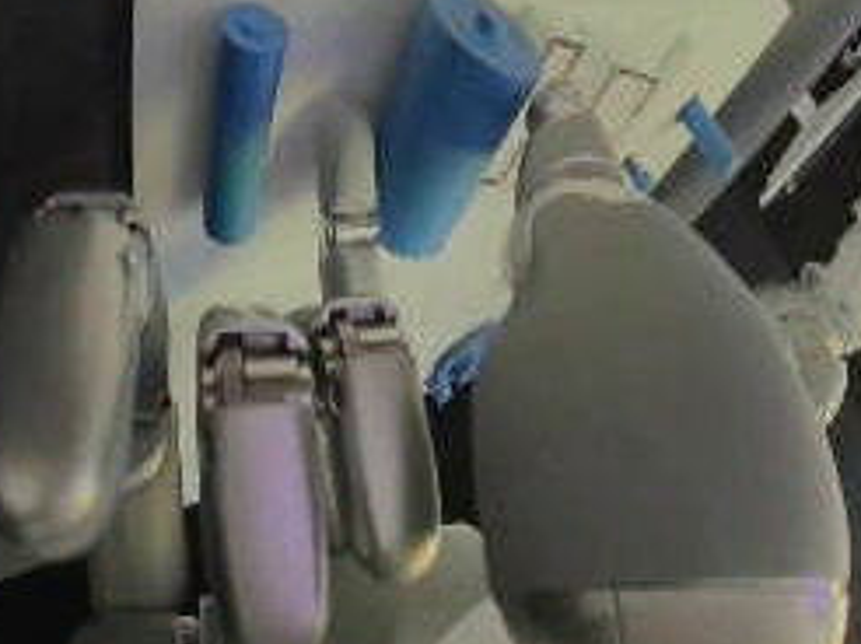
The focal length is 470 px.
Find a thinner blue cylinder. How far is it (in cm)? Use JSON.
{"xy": [243, 117], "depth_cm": 9.1}
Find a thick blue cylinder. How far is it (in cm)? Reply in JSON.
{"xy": [453, 110], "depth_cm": 11.1}
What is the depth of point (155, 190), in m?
0.11
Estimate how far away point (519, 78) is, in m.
0.11
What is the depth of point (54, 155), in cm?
8.8
